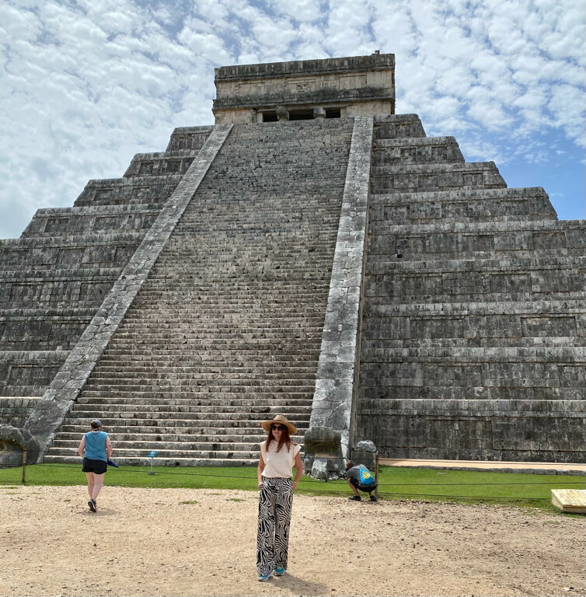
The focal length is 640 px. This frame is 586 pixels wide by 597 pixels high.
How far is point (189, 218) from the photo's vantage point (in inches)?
765

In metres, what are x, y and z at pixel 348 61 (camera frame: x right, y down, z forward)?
(2.49, -10.60, 28.48)

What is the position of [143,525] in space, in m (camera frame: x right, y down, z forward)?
(-1.58, 2.40, 6.73)

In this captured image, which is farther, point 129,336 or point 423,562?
point 129,336

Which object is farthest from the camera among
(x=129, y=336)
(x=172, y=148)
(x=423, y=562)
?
(x=172, y=148)

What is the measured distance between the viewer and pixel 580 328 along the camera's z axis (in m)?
14.5

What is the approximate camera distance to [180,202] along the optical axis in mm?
20266

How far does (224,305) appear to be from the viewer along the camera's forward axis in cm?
1538

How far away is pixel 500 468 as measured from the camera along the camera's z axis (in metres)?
11.2

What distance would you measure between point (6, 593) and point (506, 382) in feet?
36.9

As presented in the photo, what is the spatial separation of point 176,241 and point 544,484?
475 inches

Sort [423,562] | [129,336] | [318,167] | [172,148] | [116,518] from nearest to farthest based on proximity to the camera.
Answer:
[423,562] → [116,518] → [129,336] → [318,167] → [172,148]

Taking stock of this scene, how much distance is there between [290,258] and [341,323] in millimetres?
3538

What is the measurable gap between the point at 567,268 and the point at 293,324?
6.97 m

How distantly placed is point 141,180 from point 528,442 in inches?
628

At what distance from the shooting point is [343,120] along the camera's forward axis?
25.7m

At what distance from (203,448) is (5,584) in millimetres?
6709

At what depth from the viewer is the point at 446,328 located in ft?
49.3

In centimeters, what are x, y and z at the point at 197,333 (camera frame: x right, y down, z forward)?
(-219, 79, 1450)

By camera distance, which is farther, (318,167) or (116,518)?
(318,167)

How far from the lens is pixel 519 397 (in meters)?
13.4

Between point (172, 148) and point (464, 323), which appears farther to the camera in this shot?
point (172, 148)

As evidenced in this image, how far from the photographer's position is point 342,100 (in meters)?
28.0
